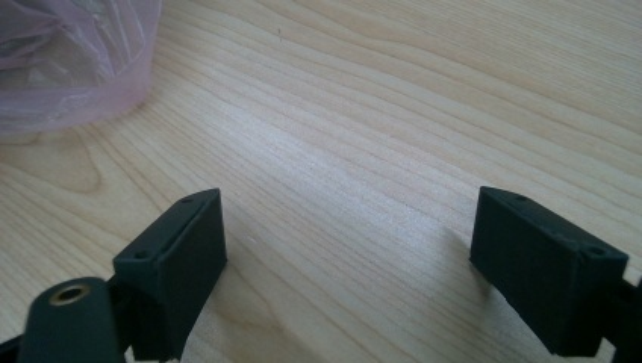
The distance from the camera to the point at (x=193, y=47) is 6.0 inches.
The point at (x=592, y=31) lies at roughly 6.1 inches from the camera.
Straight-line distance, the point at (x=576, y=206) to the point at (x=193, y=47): 6.6 inches.
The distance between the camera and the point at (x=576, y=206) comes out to 4.4 inches.
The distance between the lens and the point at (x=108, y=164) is 4.8 inches.
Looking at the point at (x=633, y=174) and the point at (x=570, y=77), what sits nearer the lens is the point at (x=633, y=174).
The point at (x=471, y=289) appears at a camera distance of 3.9 inches.
